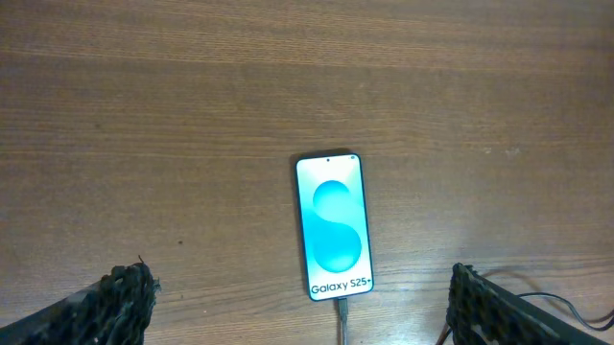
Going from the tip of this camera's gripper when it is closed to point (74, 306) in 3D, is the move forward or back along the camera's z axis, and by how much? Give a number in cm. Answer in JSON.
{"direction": "back", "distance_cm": 2.8}

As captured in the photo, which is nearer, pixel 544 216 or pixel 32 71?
pixel 32 71

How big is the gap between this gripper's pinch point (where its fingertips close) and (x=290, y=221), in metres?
0.25

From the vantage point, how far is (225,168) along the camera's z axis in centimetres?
33.7

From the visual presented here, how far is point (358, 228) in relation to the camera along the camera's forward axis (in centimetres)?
35.1

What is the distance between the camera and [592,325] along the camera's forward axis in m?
0.42

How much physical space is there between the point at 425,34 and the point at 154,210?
378 mm

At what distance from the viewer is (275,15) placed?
353mm

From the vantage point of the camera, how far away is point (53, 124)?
308mm

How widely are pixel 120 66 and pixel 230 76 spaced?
11.2 cm

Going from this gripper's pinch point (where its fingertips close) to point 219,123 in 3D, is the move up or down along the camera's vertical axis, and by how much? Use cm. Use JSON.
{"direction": "up", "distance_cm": 8.8}

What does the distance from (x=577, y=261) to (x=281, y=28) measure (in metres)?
0.49

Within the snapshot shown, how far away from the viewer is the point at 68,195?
12.13 inches

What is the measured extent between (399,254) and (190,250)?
0.24 meters

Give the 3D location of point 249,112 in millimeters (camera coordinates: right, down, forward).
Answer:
(-64, -67, 344)

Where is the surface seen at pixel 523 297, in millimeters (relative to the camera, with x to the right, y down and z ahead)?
(279, 161, 398)

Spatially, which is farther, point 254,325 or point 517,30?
point 517,30

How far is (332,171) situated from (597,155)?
0.38 metres

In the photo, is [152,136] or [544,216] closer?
[152,136]

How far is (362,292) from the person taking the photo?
13.85 inches

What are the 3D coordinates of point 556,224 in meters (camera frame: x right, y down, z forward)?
(0.333, 0.069, 0.411)

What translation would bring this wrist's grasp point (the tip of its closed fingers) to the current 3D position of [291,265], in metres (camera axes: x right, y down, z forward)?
(-0.017, 0.069, 0.250)

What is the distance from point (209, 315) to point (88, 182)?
18.5cm

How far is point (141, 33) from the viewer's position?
1.069ft

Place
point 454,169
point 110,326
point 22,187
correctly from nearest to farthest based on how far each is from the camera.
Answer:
point 110,326 < point 22,187 < point 454,169

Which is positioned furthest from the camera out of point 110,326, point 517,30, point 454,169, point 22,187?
point 517,30

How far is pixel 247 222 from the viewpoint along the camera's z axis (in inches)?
13.34
